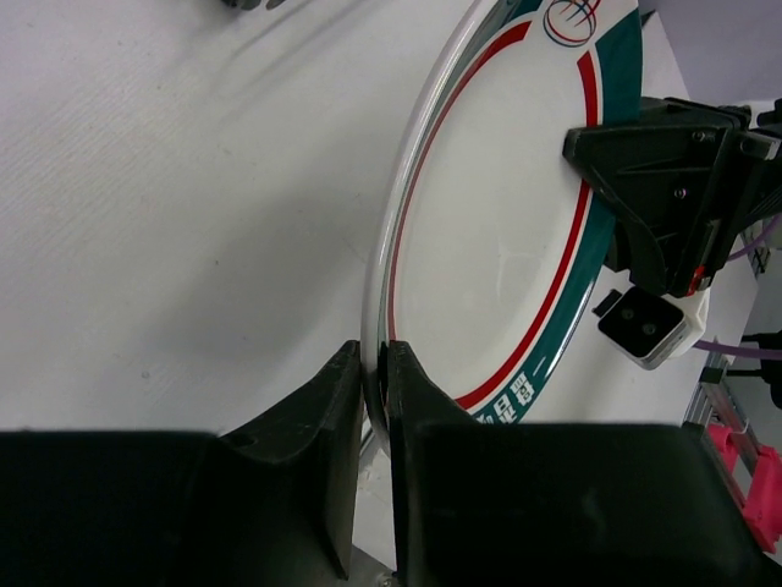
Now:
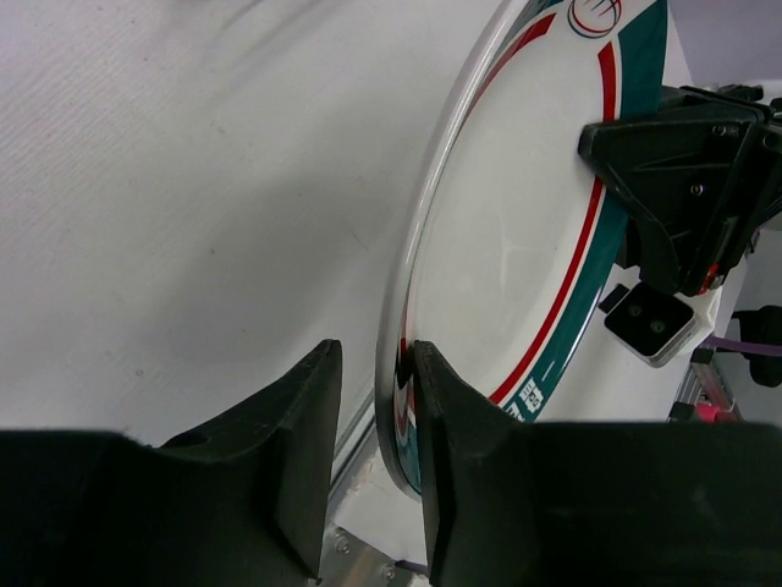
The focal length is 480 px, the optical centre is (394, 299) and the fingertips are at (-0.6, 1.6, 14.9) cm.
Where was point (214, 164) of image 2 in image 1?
[220, 182]
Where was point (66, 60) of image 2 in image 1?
[88, 89]
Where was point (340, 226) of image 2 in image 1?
[338, 240]
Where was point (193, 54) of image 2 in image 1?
[203, 82]
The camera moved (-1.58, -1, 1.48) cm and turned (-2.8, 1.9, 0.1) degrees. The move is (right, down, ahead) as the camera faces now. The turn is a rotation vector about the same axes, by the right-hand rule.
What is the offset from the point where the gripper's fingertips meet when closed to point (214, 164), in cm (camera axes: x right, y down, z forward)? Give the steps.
In image 1: (220, 182)
Lens distortion: small
With the camera's turn undone = (220, 182) rotated by (2.8, -1.9, -0.1) degrees = (199, 155)
Parallax in x = 199 - 214 = -15 px
Pixels from centre = 199 - 394 = -195 px
Depth = (focal length * move right - pixels from centre * move ahead) / parallax = (480 * (-1.58) - (-195) * 1.48) / (-15) = (-758.4 - (-288.6)) / (-15) = -469.8 / (-15) = 31.3 cm
Right of the camera: about -11.9 cm
Down from the camera: about -8.9 cm
Offset = (right, down, depth) - fingertips = (-11.9, -8.9, 31.3) - (-0.6, 1.6, 14.9) = (-11.3, -10.5, 16.4) cm
Would the fingertips close on that exact spot? no
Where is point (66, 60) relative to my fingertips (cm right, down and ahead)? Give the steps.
In image 1: (88, 89)
Lens distortion: small
With the camera's turn undone = (88, 89) rotated by (2.8, -1.9, -0.1) degrees = (57, 56)
Parallax in x = 57 - 66 = -9 px, too small to triangulate
Depth by eye: about 25.4 cm
Right of the camera: about -17.6 cm
Down from the camera: about -12.9 cm
Offset = (right, down, depth) - fingertips = (-17.6, -12.9, 25.4) - (-0.6, 1.6, 14.9) = (-17.0, -14.5, 10.5) cm
Would the fingertips close on that exact spot? no
